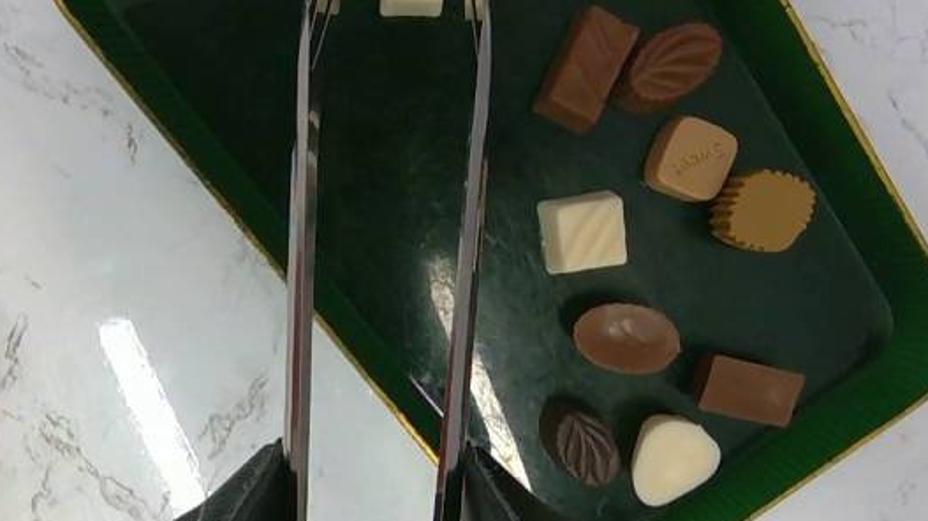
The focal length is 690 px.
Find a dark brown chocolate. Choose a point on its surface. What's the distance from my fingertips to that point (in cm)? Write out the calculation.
Where the fingertips would meet: pixel (371, 462), depth ≈ 14.9 cm
Dark brown chocolate: pixel (578, 442), depth ≈ 25.5 cm
Forward = object depth − fingertip depth = 25.5 − 14.9 = 10.6 cm
Right of the fingertips ≈ 7.5 cm
Down from the fingertips ≈ 0.8 cm
Straight-line distance = √(forward² + right² + down²) = √(10.6² + 7.5² + 0.8²) = 13.0 cm
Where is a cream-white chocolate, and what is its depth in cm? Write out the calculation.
Location: (675, 462)
Edges: (633, 461), (719, 461)
Apparent size = 719 − 633 = 86 px
Actual size ≈ 3.2 cm
Depth = focal length × actual size ÷ apparent size = 690 × 3.2 ÷ 86 = 25.7 cm
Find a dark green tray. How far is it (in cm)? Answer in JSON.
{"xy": [194, 22], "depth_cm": 23.2}
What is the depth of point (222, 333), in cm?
26.0
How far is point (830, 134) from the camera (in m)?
0.233
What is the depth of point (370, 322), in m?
0.258
